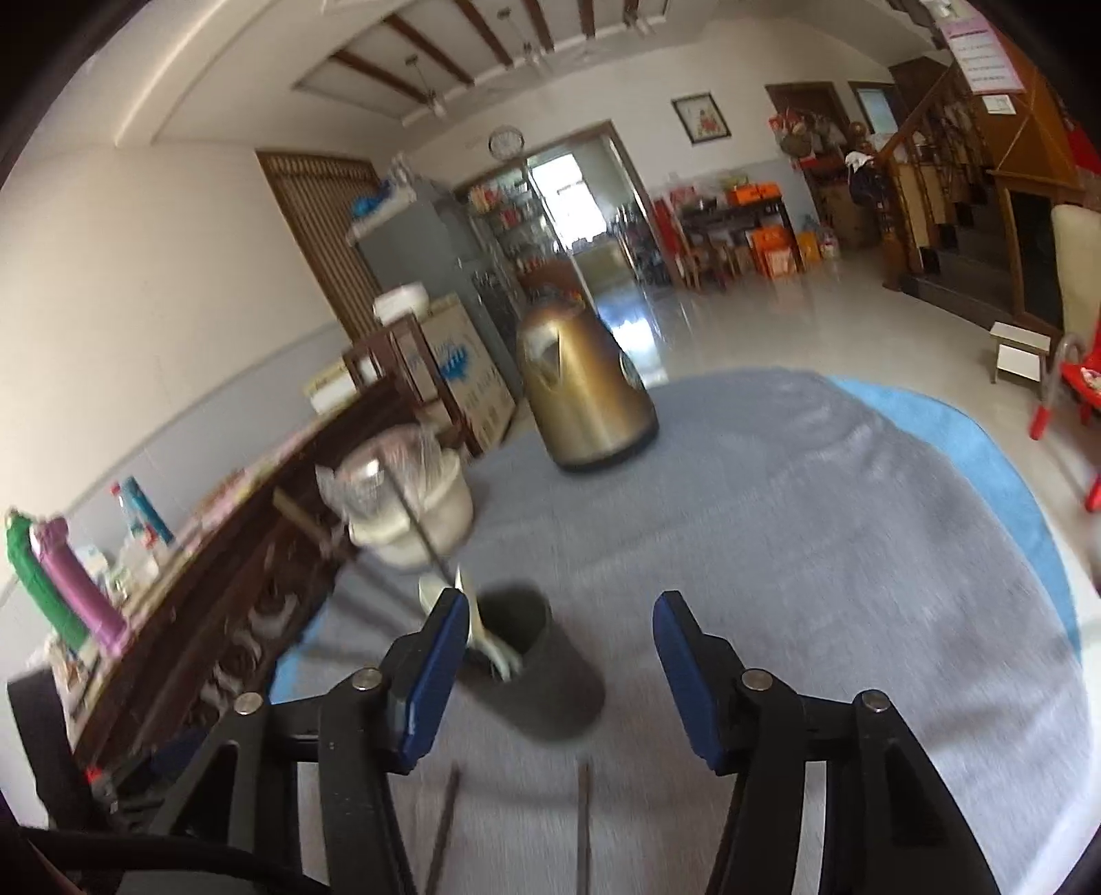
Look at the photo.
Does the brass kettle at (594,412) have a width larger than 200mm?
Nope
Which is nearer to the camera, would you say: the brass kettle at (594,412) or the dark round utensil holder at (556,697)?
It looks like the dark round utensil holder is nearer.
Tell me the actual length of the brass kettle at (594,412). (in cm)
That's around 21.0cm.
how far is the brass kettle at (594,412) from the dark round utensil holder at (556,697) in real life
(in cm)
My estimate is 33.6cm.
